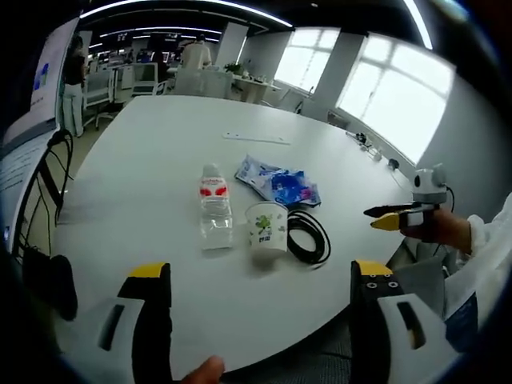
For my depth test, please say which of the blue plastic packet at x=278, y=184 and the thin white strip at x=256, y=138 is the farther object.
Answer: The thin white strip, I'd say.
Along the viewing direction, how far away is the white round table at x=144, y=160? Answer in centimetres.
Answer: Roughly 33.9 centimetres.
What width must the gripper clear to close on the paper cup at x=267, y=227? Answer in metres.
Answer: About 0.063 metres across.
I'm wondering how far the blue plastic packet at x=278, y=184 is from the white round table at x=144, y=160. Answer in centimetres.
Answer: It's about 33.4 centimetres.
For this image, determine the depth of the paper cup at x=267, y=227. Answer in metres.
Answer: About 0.245 metres.
